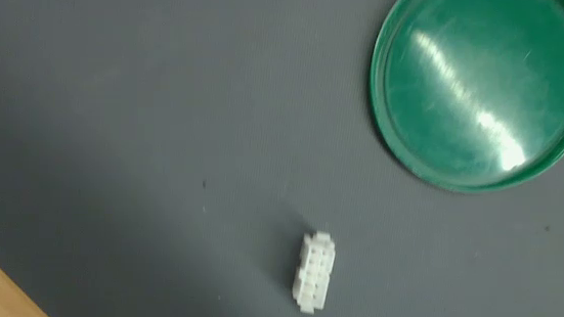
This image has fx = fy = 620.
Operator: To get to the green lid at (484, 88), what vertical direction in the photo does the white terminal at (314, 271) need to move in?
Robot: up
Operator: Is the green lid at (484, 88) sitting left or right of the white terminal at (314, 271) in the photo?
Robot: right
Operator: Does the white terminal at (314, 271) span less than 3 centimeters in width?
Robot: yes
